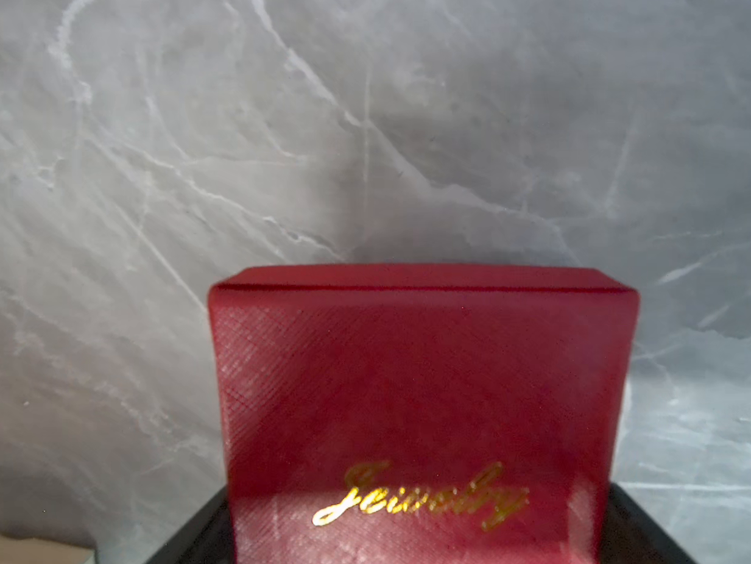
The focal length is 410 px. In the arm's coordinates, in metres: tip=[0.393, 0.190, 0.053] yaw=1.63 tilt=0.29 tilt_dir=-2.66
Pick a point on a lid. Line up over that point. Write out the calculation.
Lid: pixel (417, 408)
Where the gripper would land: (422, 506)
Offset right in the picture ≈ 0.001 m
Offset up in the picture ≈ 0.029 m
Picture right, in the arm's axes = (cos(yaw), sin(yaw)) = (cos(1.63), sin(1.63)) = (-0.059, 0.998)
Picture up, in the arm's axes = (-sin(yaw), cos(yaw)) = (-0.998, -0.059)
Move = offset right × picture right + offset up × picture up = 0.001 × (-0.059, 0.998) + 0.029 × (-0.998, -0.059) = (-0.029, -0.001) m
Goal = tip + move = (0.393, 0.190) + (-0.029, -0.001) = (0.364, 0.189) m
Distance to move = √((-0.029)² + (-0.001)²) = 0.029 m
Already lined up (within 0.02 m)? 0.029 ≥ 0.02, so no
